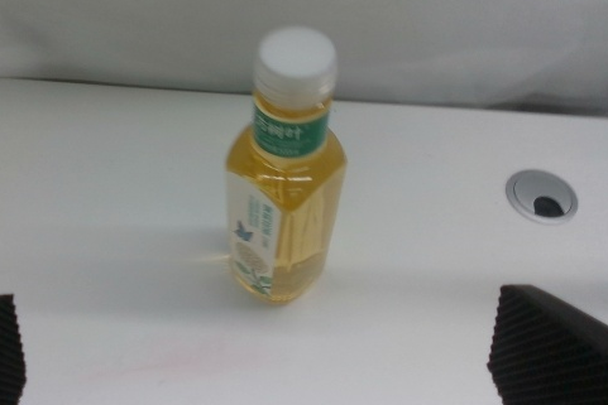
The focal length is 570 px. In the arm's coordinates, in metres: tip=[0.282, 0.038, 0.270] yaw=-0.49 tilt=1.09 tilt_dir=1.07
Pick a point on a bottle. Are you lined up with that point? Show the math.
Bottle: at (287, 191)
Spot straight below the gripper: below the picture
Gap right in the picture ≈ 0.022 m
Gap up in the picture ≈ 0.146 m
Picture right, in the arm's axes = (cos(yaw), sin(yaw)) = (cos(-0.49), sin(-0.49)) = (0.882, -0.471)
Picture up, in the arm's axes = (-sin(yaw), cos(yaw)) = (0.471, 0.882)
Move = gap right × picture right + gap up × picture up = 0.022 × (0.882, -0.471) + 0.146 × (0.471, 0.882) = (0.088, 0.118) m
Target = tip + move = (0.282, 0.038) + (0.088, 0.118) = (0.370, 0.156) m
Distance to move = √(0.088² + 0.118²) = 0.147 m
Lined up (within 0.02 m)? 0.147 ≥ 0.02, so no
